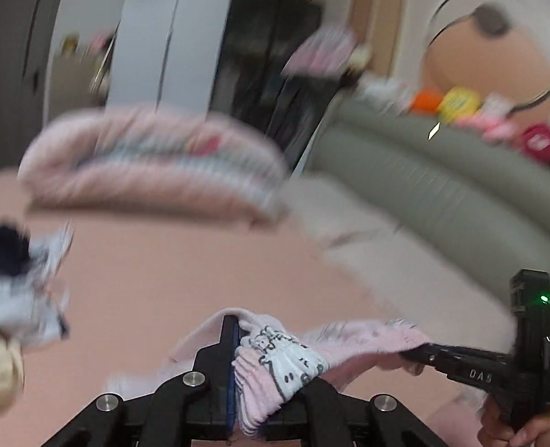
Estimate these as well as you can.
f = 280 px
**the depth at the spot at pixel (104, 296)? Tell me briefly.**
Around 0.52 metres.

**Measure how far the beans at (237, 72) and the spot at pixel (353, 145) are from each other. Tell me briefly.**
I'd need a view that shows the beans, and this one doesn't.

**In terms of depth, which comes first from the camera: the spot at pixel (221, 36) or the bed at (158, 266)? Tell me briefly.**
The bed at (158, 266), by the look of it.

